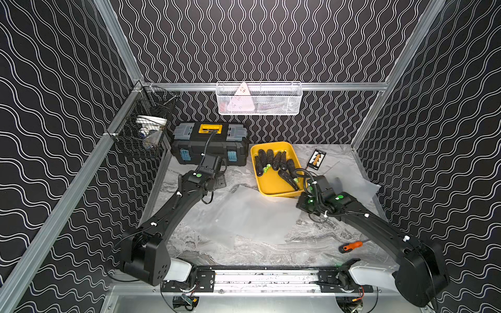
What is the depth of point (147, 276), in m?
0.425
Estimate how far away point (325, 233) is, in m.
0.888
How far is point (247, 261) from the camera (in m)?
0.811
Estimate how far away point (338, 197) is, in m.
0.603
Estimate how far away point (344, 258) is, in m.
0.821
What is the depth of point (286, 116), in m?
1.115
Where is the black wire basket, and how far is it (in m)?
(140, 134), 0.861 m
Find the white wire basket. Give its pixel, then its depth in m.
(241, 97), 0.937 m
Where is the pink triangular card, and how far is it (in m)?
(242, 101), 0.880 m
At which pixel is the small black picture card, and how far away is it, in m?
(316, 160), 1.132 m
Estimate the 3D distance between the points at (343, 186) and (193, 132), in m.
0.836
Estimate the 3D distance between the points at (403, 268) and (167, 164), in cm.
112.9
